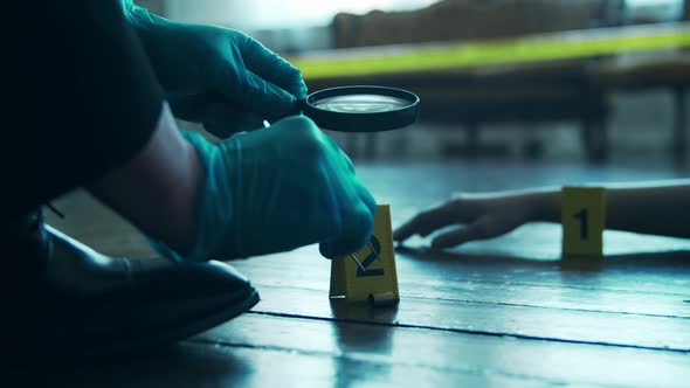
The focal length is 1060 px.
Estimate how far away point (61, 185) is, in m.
0.613
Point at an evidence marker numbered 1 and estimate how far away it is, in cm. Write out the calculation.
Pixel: (582, 221)
Endpoints: (582, 257), (584, 187)
Apparent size = sqrt((584 - 582)^2 + (257 - 187)^2) = 70 px
Real size: about 6.6 cm
Distance = focal length * real size / apparent size = 1060 * 6.6 / 70 = 99.9 cm
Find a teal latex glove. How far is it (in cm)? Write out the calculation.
Pixel: (277, 195)
Endpoints: (153, 242), (366, 191)
Apparent size = sqrt((366 - 153)^2 + (242 - 191)^2) = 219 px
Real size: about 14.2 cm
Distance = focal length * real size / apparent size = 1060 * 14.2 / 219 = 68.7 cm
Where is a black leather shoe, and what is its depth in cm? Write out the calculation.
Pixel: (115, 299)
Endpoints: (2, 297), (257, 299)
Apparent size = sqrt((257 - 2)^2 + (299 - 297)^2) = 255 px
Real size: about 16.3 cm
Distance = focal length * real size / apparent size = 1060 * 16.3 / 255 = 67.8 cm
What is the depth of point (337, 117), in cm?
75.7
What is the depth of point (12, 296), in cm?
66.3
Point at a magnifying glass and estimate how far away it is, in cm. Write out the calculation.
Pixel: (361, 109)
Endpoints: (302, 108), (418, 109)
Apparent size = sqrt((418 - 302)^2 + (109 - 108)^2) = 116 px
Real size: about 8.5 cm
Distance = focal length * real size / apparent size = 1060 * 8.5 / 116 = 77.7 cm
